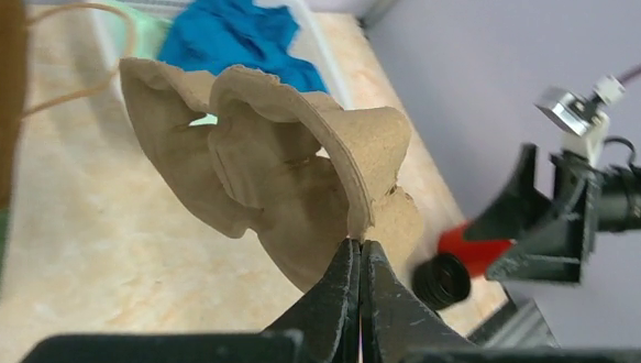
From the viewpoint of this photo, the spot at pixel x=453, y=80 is 39.5 inches away.
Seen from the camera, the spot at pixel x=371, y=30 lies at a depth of 44.5 inches.
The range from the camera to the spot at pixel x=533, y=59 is 34.3 inches.
